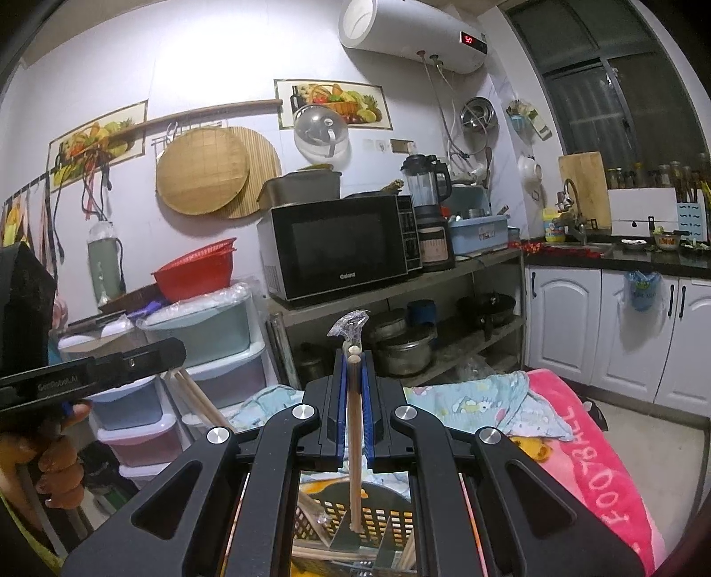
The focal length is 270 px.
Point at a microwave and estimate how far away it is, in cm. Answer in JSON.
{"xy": [337, 244], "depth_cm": 76.4}
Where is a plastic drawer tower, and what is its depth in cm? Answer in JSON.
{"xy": [209, 351], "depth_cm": 67.5}
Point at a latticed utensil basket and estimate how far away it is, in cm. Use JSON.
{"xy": [382, 519], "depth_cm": 21.9}
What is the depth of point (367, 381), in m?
0.097
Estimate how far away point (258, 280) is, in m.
1.011
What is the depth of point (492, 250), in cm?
115.0
